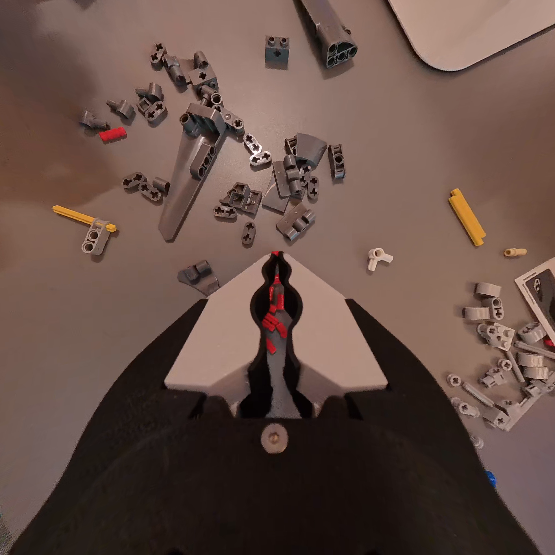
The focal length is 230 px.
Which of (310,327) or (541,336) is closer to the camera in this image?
(310,327)

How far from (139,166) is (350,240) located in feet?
0.496

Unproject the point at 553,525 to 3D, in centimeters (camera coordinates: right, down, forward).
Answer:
(19.4, 17.4, 16.4)

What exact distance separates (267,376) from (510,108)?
10.40 inches

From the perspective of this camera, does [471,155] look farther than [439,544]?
Yes

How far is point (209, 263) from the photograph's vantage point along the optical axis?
15.6 centimetres

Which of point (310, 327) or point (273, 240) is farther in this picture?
point (273, 240)

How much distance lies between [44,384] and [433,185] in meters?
0.292

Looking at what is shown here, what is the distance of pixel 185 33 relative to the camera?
16.0 centimetres

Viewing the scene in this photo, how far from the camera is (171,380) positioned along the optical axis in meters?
0.065

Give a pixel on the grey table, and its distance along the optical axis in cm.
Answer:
(390, 150), 16.7 cm

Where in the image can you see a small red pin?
(274,253)

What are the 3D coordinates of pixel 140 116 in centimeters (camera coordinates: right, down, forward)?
(-9.2, -10.8, 15.6)

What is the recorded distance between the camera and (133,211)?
0.154 m

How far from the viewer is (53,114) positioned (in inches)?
6.00

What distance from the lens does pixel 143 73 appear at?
0.516 ft

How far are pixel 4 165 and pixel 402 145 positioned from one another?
0.874ft

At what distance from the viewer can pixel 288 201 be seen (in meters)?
0.159

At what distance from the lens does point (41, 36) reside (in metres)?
0.153
